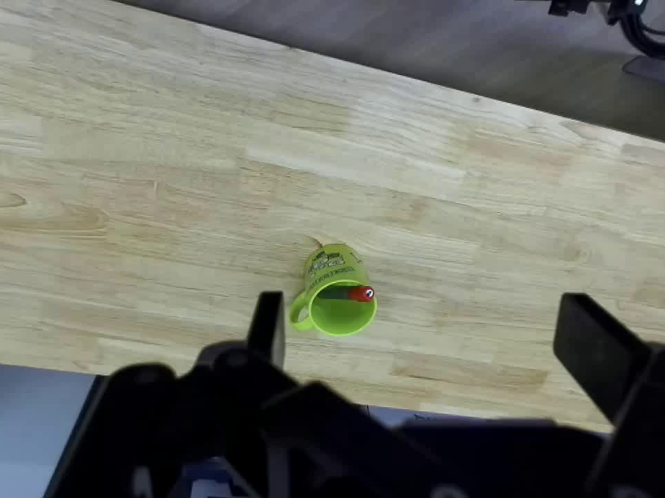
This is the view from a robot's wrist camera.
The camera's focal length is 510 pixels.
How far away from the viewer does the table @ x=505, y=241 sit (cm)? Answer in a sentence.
The picture puts the table @ x=505, y=241 at a depth of 71.8 cm.
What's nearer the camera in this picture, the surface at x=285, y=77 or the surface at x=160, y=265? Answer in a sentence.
Measured from the camera, the closer of the surface at x=285, y=77 and the surface at x=160, y=265 is the surface at x=285, y=77.
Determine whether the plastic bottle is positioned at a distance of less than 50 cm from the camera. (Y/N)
I can't spot any plastic bottle.
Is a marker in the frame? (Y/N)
Y
